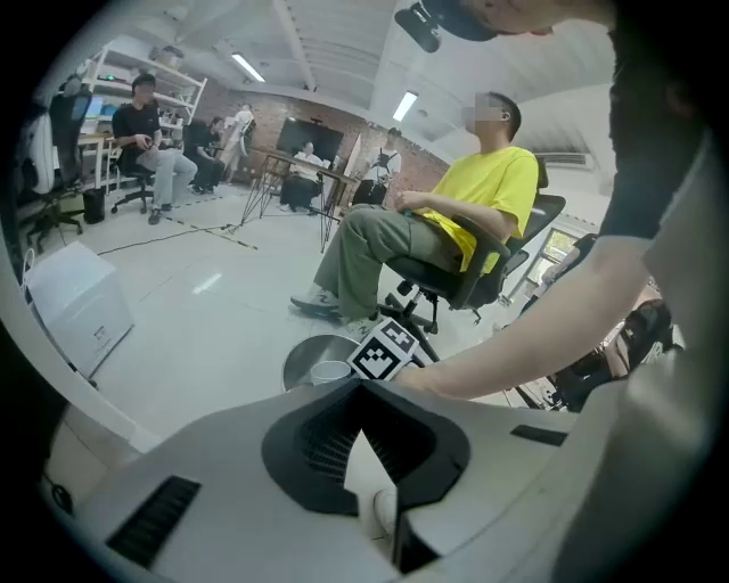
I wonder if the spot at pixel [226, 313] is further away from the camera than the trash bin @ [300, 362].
Yes.

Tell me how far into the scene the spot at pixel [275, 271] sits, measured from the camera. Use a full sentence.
The image puts the spot at pixel [275, 271] at a depth of 43.0 inches.

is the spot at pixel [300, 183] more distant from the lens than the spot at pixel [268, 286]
Yes.

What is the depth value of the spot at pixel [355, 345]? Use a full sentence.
Looking through the camera, the spot at pixel [355, 345] is about 18.0 inches away.

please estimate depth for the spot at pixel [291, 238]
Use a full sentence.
The spot at pixel [291, 238] lies at roughly 66.0 inches from the camera.

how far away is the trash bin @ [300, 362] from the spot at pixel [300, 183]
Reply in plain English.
Straight-line distance, the spot at pixel [300, 183] to the trash bin @ [300, 362]: 120.6 inches.

